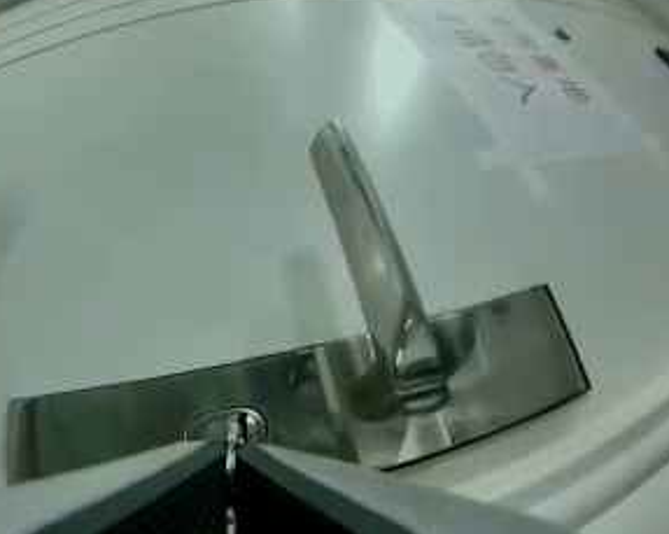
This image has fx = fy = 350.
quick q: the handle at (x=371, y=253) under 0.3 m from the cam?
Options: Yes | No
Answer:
Yes
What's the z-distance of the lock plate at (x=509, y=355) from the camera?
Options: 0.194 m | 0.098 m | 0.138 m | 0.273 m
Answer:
0.194 m
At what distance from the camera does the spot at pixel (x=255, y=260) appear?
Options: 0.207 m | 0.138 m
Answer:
0.207 m
